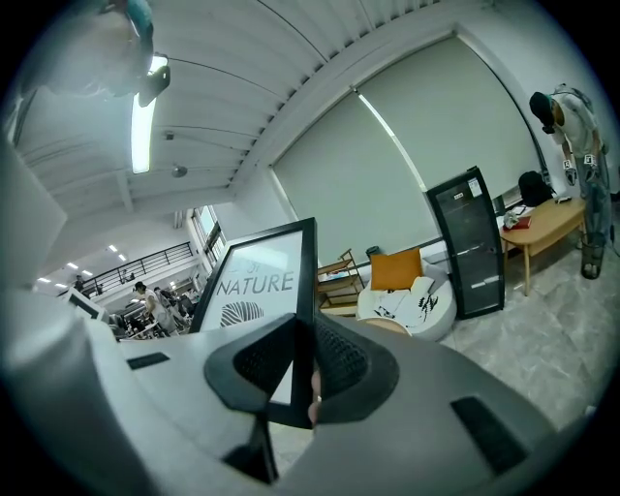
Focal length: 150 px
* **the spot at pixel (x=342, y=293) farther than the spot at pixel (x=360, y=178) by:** 40 cm.
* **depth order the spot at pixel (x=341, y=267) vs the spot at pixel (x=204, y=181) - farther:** The spot at pixel (x=204, y=181).
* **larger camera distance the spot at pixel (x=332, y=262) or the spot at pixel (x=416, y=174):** The spot at pixel (x=332, y=262).
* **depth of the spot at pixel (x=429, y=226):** 138 cm.
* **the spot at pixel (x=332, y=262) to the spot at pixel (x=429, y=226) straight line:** 140 cm.
